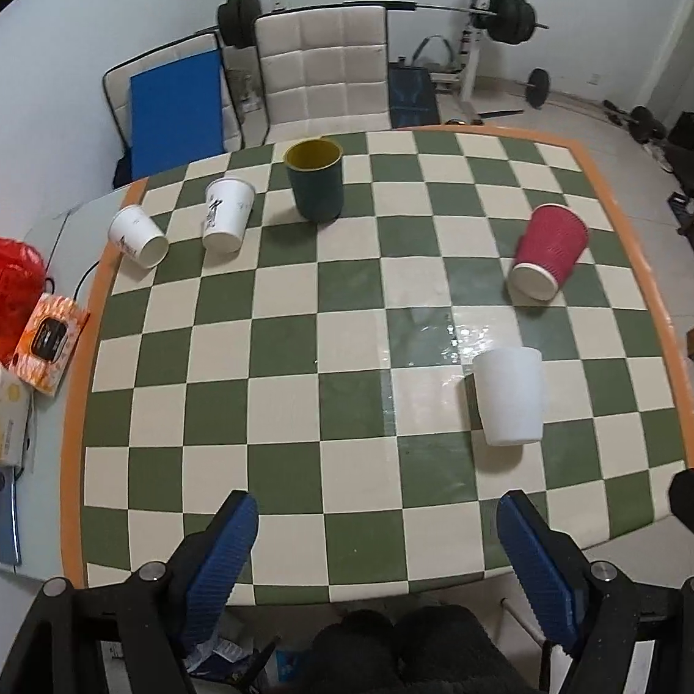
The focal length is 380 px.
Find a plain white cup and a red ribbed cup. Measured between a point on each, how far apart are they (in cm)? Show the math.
Plain white cup: at (511, 395), depth ~ 32.0 cm
Red ribbed cup: at (548, 252), depth ~ 38.3 cm
Difference across the image ~ 18.6 cm
Depth difference = 38.3 - 32.0 = 6.3 cm
Straight-line distance = sqrt(difference across the image**2 + depth difference**2) = sqrt(18.6**2 + 6.3**2) = 19.6 cm
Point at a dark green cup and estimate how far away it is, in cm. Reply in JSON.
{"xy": [315, 178], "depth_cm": 38.1}
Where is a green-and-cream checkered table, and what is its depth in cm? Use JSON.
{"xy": [275, 406], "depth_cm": 39.3}
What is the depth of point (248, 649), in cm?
85.5
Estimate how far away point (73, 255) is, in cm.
46.8
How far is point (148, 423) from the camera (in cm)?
38.4
